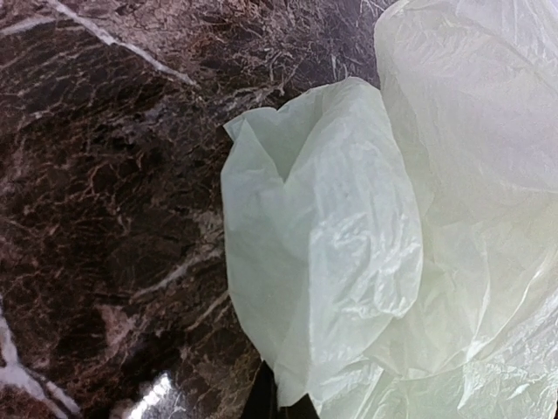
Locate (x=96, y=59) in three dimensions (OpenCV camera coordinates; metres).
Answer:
(-0.063, -0.054, 0.086)

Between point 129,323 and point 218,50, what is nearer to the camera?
point 129,323

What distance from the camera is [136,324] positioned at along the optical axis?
3.59 inches

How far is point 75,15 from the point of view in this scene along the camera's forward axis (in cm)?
7.8

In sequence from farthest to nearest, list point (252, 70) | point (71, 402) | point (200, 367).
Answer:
1. point (252, 70)
2. point (200, 367)
3. point (71, 402)

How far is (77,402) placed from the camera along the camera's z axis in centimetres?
7.0

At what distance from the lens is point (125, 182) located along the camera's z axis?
0.094 m

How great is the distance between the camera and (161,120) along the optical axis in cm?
10.5

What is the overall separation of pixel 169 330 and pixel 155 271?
0.90 inches

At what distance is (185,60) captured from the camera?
113 millimetres

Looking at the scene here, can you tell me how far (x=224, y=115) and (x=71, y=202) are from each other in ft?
0.245

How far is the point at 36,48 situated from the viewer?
0.069m

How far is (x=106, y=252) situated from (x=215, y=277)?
0.046 metres

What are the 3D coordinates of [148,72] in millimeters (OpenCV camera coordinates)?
(-48, -54, 101)

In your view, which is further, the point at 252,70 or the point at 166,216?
the point at 252,70

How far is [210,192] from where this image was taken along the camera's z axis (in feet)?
0.391

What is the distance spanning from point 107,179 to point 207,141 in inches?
1.77

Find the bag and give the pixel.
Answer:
[349,244]
